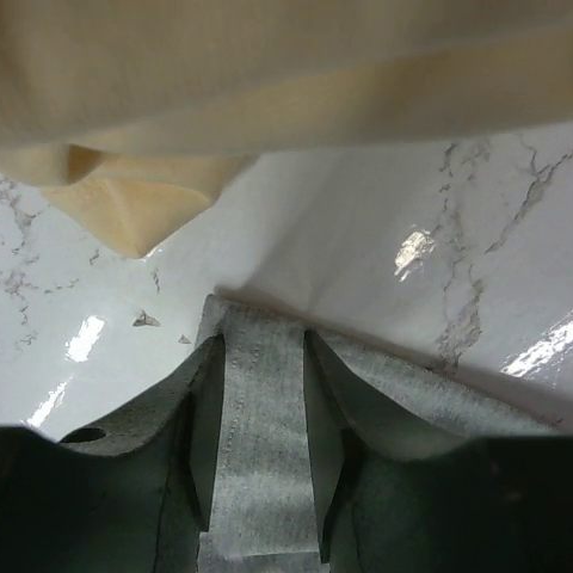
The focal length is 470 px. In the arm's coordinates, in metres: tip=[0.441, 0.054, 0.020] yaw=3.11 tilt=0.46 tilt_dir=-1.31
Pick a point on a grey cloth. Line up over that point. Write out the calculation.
Grey cloth: pixel (262, 531)
Where the gripper would land: (263, 340)
Error right in the image ~ -0.001 m
Error up in the image ~ -0.093 m
Image right, in the arm's axes = (cos(yaw), sin(yaw)) = (cos(3.11), sin(3.11)) = (-1.000, 0.032)
Image up, in the arm's axes = (-sin(yaw), cos(yaw)) = (-0.032, -1.000)
Move = error right * image right + error up * image up = -0.001 * (-1.000, 0.032) + (-0.093) * (-0.032, -1.000) = (0.004, 0.093) m
New position = tip + move = (0.441, 0.054) + (0.004, 0.093) = (0.445, 0.147) m
Length of the move = sqrt(0.004**2 + 0.093**2) = 0.093 m
Lined up before moving (within 0.02 m)? 0.093 >= 0.02, so no
